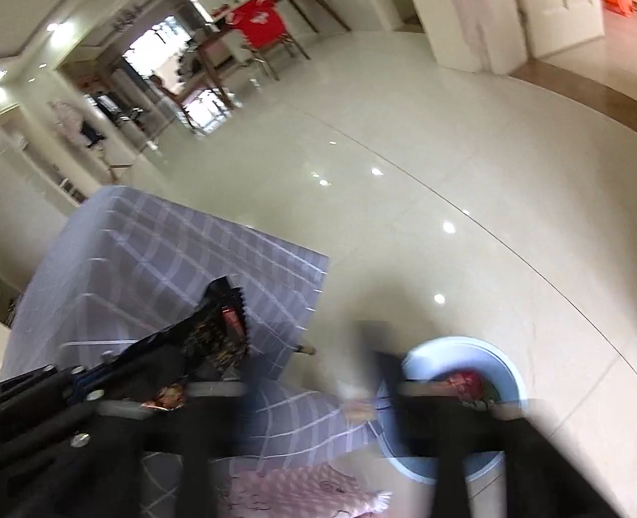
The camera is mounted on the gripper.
Q1. Could you estimate how far the spot at (531, 331) is from the camera? [centimeters] Write numbers in words.
A1. Sixty centimetres

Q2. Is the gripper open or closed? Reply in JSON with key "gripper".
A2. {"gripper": "open"}

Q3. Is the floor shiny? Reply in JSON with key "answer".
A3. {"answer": "yes"}

Q4. Is it the bin at (507, 365) or the spot at (535, 240) that's farther from the camera?
A4. The spot at (535, 240)

Q5. In terms of distance to the camera, which is greater: the spot at (120, 302) or the pink patterned cloth at (301, 506)?
A5. The pink patterned cloth at (301, 506)

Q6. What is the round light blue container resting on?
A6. The round light blue container is on the tiled floor.

